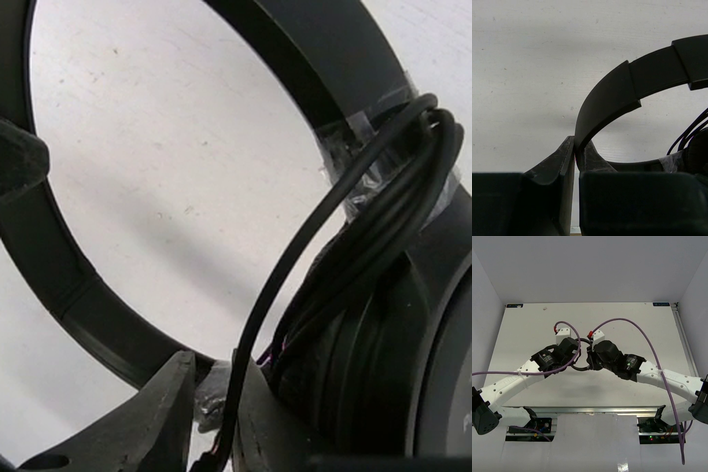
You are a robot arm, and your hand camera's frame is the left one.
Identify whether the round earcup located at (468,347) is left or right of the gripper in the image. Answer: Right, that's it.
